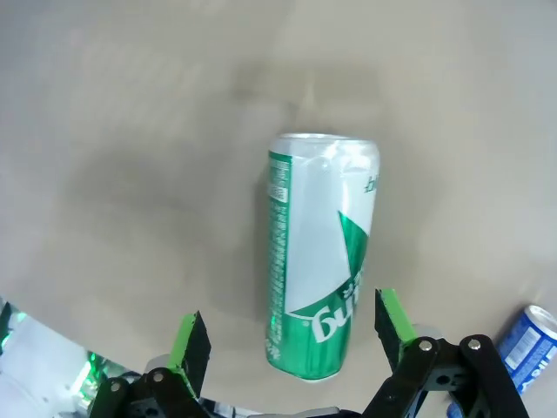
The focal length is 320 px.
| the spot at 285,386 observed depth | 24.1 cm |
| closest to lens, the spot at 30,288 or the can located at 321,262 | the can located at 321,262 |
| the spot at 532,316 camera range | 19.4 cm |
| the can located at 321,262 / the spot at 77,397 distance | 43.2 cm |
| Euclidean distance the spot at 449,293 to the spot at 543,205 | 10.5 cm |
